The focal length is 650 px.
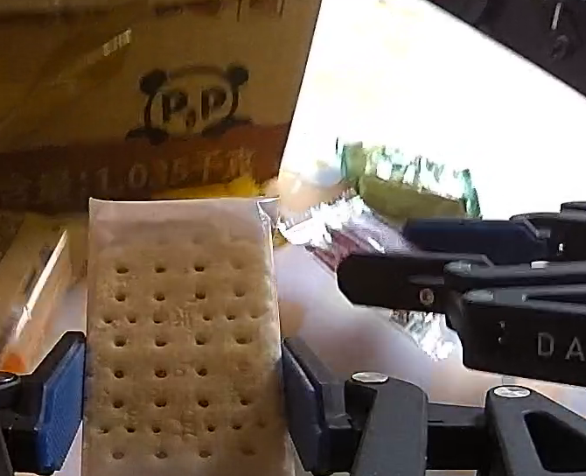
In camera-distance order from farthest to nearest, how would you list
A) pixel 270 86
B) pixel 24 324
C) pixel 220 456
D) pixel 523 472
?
1. pixel 270 86
2. pixel 24 324
3. pixel 220 456
4. pixel 523 472

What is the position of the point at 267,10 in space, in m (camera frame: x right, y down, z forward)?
(-0.008, -0.088, 0.241)

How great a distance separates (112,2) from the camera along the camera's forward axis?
0.652 ft

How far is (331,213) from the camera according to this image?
28.9 centimetres

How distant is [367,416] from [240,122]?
187 millimetres

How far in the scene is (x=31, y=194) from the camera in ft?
0.780

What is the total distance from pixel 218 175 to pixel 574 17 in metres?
1.258

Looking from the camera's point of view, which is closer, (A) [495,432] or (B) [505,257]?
(A) [495,432]

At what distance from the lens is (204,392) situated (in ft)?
0.442

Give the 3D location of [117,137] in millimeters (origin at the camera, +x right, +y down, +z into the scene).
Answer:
(-68, -39, 243)

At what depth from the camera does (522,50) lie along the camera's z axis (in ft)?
4.596

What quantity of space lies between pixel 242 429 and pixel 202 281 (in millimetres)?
36

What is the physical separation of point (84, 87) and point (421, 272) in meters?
0.133

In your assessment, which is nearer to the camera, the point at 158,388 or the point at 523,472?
the point at 523,472

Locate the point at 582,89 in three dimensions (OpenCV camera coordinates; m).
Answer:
(0.645, -0.307, 1.298)

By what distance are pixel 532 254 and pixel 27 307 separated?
17.4 cm

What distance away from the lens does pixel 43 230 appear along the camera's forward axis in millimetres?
206

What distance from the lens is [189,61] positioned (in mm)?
238

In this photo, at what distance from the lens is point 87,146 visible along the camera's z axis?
238mm

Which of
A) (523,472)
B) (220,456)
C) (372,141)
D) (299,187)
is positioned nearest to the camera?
(523,472)

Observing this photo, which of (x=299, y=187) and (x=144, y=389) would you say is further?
(x=299, y=187)

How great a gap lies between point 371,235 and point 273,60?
0.084 meters

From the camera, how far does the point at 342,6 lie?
1.781ft
